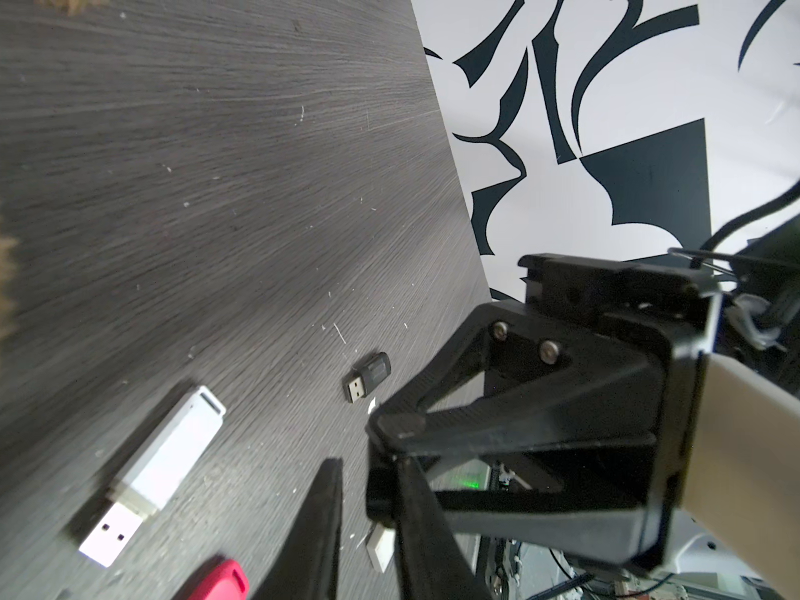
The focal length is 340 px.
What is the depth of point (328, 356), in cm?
20.7
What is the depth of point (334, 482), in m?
0.081
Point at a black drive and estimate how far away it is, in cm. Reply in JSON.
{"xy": [367, 377], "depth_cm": 22.9}
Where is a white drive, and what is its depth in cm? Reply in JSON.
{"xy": [165, 467], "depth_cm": 11.5}
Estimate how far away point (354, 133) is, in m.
0.275
